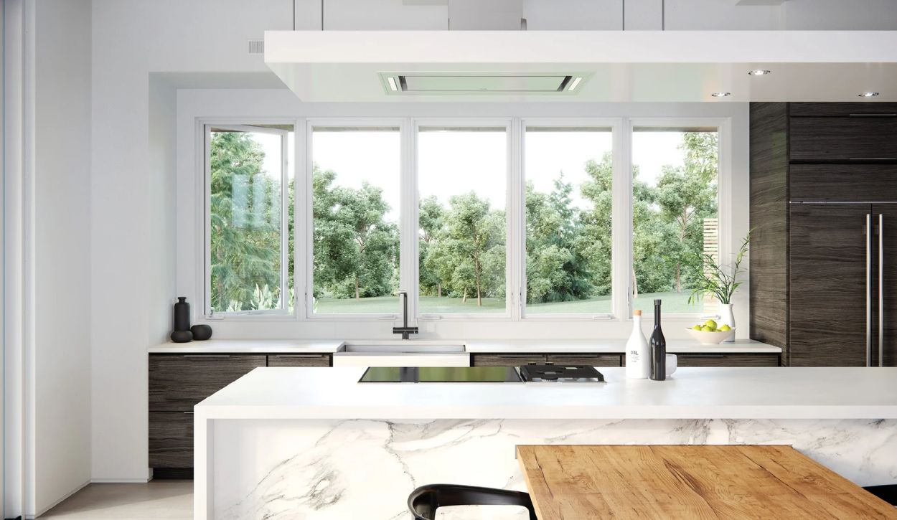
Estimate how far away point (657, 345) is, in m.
2.63
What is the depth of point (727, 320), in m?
4.46
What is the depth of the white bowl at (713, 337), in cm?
426.6
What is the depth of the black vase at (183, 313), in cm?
449.6
